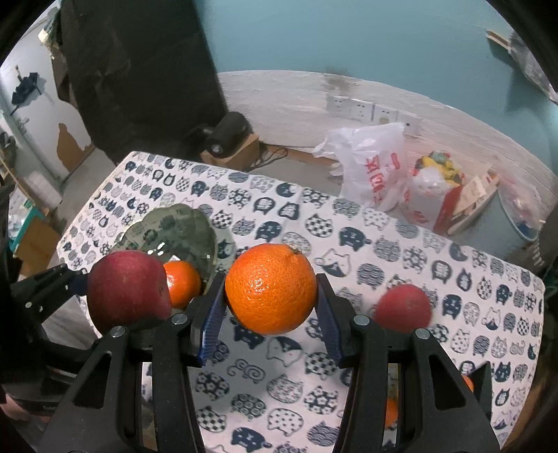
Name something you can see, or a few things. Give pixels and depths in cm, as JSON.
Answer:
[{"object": "plate", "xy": [181, 229], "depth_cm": 37.3}, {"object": "red apple", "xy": [402, 307], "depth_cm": 18.9}]

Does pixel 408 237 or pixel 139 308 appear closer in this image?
pixel 139 308

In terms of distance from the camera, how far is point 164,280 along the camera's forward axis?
13.6 cm

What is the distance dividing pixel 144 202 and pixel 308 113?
66.4 centimetres

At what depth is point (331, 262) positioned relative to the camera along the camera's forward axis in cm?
28.2

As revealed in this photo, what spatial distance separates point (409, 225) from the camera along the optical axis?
26.9cm

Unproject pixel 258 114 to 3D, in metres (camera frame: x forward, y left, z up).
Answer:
(0.876, 0.049, 0.498)

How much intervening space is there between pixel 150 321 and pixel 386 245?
0.294 metres

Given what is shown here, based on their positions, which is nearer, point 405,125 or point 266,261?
point 266,261

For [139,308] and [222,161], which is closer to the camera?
[139,308]

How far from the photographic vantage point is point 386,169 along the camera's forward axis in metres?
0.604

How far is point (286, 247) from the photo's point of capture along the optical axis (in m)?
0.106

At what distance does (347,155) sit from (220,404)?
0.693 meters

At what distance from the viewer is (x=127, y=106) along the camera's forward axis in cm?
52.0

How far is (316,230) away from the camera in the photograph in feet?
1.004

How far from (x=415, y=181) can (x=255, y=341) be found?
57.3cm

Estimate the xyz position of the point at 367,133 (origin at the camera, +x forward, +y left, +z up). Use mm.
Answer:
(596, -313, 296)

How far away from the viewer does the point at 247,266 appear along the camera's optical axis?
0.102 m
